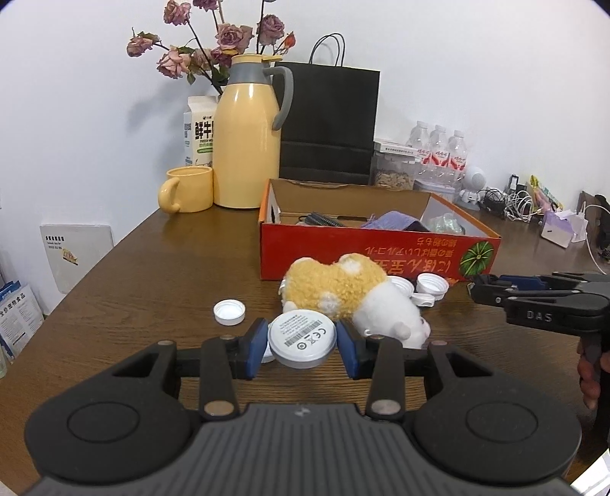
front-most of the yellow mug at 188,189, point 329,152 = yellow mug at 188,189
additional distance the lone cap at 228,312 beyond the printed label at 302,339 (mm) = 114
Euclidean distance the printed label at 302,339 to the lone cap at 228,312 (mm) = 133
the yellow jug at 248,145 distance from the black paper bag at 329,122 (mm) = 231
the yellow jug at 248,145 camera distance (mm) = 498
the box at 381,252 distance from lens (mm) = 319
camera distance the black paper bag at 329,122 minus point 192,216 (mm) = 113
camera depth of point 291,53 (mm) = 624
